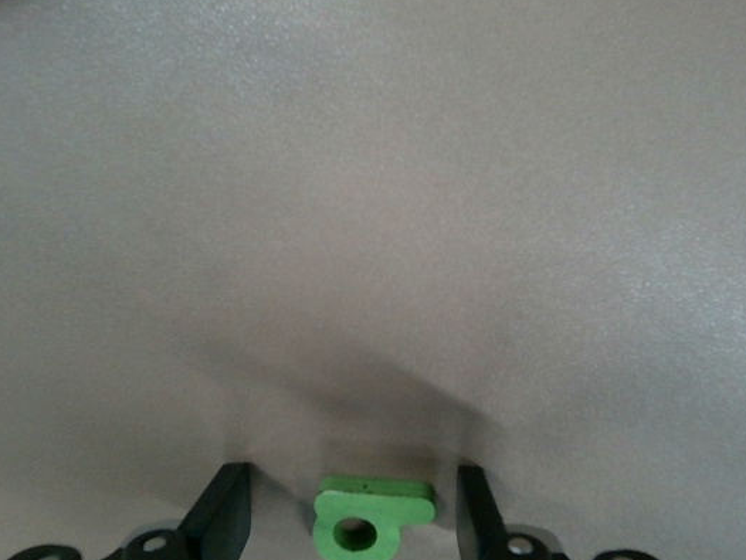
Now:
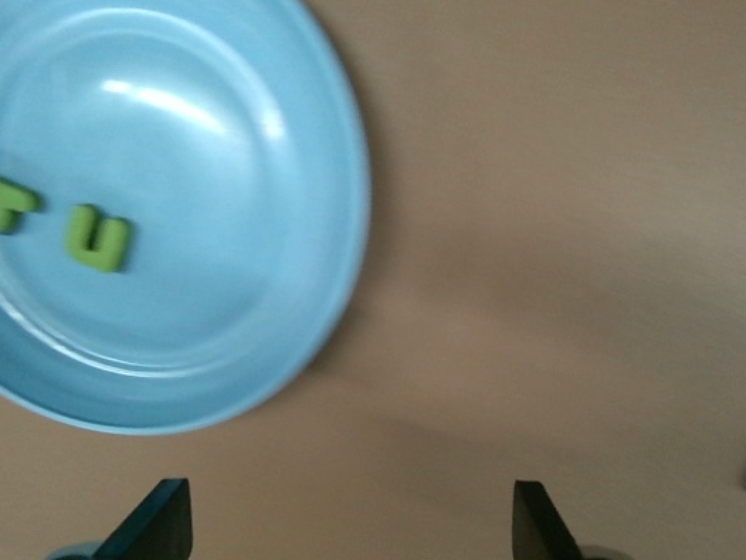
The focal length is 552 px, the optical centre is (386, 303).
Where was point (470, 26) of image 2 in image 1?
out of view
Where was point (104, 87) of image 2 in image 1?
out of view
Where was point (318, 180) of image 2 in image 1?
out of view
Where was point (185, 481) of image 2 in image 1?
on the gripper
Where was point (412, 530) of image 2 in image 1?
[194, 309]
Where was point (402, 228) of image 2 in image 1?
out of view
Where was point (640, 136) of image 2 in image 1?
out of view
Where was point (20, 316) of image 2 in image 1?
out of view
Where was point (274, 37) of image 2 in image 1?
out of view
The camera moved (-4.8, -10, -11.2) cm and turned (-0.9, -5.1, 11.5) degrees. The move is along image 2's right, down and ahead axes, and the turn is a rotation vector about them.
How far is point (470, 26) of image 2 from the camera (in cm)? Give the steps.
Match in image 1: out of view, so can't triangulate
Depth by eye ~ 20.6 cm
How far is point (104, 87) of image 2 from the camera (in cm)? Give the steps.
Match in image 1: out of view, so can't triangulate
Depth by eye ~ 21.7 cm
